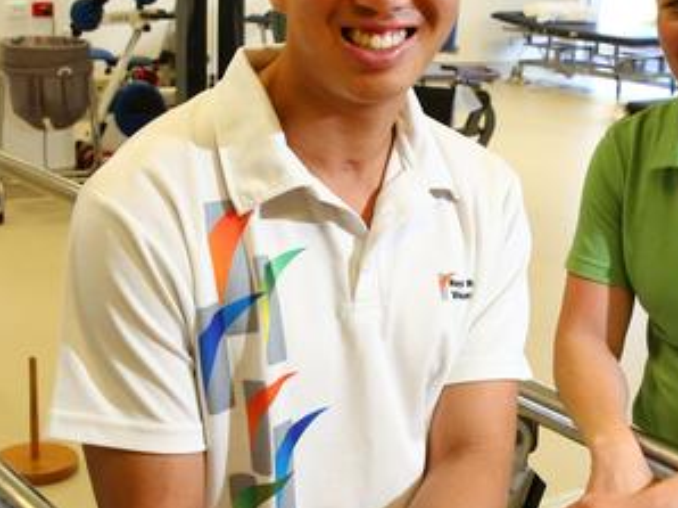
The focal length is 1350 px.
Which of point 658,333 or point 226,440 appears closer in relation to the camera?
point 226,440

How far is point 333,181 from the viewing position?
1177 mm

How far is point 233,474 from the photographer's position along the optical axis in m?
1.15

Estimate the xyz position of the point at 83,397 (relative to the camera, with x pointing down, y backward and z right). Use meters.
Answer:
(0.11, -1.06, -0.19)

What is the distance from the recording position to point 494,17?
1304 centimetres

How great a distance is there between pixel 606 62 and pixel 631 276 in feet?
36.8

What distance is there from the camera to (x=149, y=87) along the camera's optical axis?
6.99 m

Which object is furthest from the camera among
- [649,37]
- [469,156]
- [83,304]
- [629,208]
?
[649,37]

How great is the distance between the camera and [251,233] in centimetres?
111

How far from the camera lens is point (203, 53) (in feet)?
19.4

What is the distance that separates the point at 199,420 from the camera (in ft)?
3.62

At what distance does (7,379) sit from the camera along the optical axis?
4.56m

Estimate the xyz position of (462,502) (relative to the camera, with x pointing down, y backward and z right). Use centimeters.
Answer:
(22, -119, 11)

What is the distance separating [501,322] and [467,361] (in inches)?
2.1

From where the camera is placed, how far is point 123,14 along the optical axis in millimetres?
7477

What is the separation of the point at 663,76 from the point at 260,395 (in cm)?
1141

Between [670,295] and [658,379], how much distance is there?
139 mm

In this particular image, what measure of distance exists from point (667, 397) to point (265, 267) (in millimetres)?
754

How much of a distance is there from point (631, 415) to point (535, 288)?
12.8 feet

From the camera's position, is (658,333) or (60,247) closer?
(658,333)

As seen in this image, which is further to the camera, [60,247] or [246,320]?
[60,247]

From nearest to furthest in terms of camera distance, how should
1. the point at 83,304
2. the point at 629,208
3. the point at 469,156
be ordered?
the point at 83,304 < the point at 469,156 < the point at 629,208

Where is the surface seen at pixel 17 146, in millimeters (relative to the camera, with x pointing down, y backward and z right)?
(-534, -7075, -1609)
